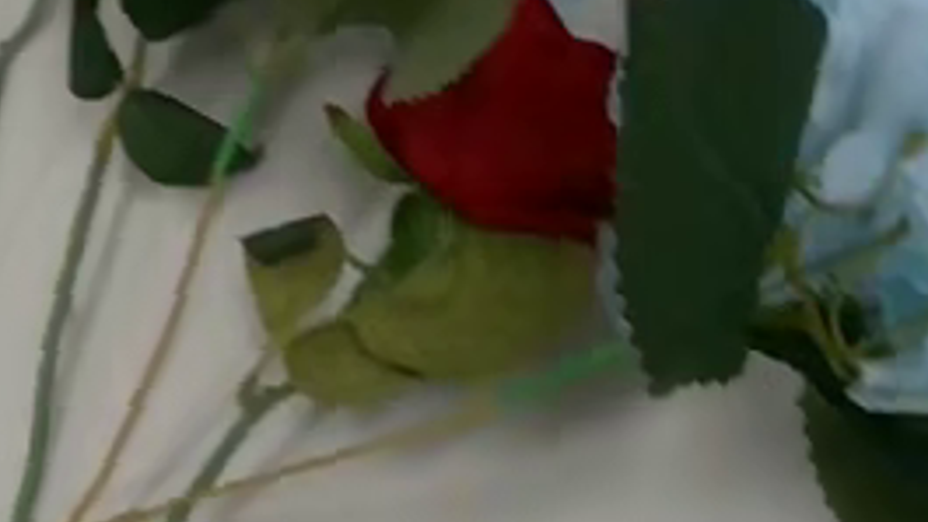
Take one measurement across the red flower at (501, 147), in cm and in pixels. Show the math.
Physical size ~ 6.2 cm
Opposite edges: (444, 205), (603, 46)
Size in pixels = sqrt((603 - 444)**2 + (205 - 46)**2) = 225 px
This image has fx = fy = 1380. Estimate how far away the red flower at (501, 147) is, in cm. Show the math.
Depth = focal length * physical size / size in pixels = 1380 * 6.2 / 225 = 38.0 cm
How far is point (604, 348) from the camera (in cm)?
38.8
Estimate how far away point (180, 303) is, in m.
0.45
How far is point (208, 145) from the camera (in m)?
0.45
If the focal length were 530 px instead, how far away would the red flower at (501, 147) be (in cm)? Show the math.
Depth = focal length * physical size / size in pixels = 530 * 6.2 / 225 = 14.6 cm
